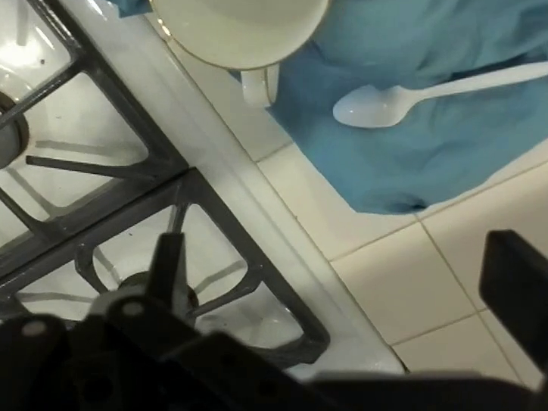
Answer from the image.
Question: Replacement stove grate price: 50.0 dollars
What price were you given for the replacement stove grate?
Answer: 50.0 dollars

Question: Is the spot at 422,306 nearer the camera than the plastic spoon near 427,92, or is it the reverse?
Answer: the plastic spoon near 427,92

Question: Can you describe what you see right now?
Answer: I'm looking down at a white gas stove with dark grates next to a tiled counter, where there is a blue cloth, a white spoon and a pale cup or pot with a handle.

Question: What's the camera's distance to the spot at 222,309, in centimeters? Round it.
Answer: around 53 centimetres

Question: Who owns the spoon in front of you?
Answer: I can't tell who owns the spoon just from looking at it.

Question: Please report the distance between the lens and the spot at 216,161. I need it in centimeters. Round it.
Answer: around 43 centimetres

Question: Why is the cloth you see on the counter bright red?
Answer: The cloth on the counter is actually blue, not red.

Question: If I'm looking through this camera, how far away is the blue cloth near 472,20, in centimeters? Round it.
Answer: around 35 centimetres

